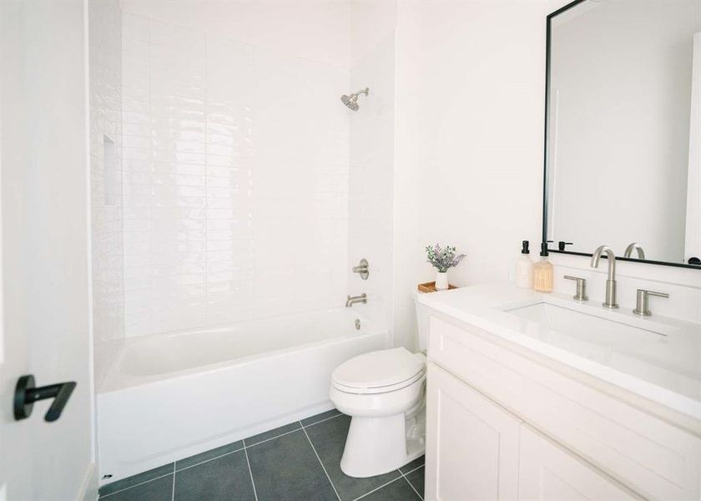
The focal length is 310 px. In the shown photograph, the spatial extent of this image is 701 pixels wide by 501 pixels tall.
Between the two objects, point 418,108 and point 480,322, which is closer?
point 480,322

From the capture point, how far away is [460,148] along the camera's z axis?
1788 mm

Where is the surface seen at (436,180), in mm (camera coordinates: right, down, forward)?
(548, -442, 1962)

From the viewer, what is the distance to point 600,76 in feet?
3.79

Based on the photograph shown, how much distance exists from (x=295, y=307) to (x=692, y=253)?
2.13 meters

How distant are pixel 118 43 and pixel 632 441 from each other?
8.94ft

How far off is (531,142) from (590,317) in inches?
31.5

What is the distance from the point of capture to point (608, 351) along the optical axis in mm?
732

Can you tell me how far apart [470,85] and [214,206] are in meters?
1.75

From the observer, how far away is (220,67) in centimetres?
207

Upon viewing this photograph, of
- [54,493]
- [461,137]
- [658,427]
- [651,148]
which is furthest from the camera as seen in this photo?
[461,137]

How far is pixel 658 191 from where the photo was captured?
3.32ft

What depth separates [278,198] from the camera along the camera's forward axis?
231cm

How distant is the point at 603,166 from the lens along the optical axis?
116cm

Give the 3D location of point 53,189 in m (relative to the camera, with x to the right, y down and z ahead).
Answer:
(-0.89, -0.18, 0.93)

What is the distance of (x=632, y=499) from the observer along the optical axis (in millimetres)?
626

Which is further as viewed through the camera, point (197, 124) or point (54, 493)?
point (197, 124)

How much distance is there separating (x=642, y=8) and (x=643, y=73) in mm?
220

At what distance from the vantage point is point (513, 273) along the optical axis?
4.93 feet

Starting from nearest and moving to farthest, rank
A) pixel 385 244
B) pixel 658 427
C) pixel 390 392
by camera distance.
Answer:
pixel 658 427, pixel 390 392, pixel 385 244

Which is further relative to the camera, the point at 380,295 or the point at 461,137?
the point at 380,295

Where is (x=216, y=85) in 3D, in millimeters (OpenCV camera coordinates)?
(-896, -1102, 2068)

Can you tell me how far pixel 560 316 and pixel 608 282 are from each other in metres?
0.20
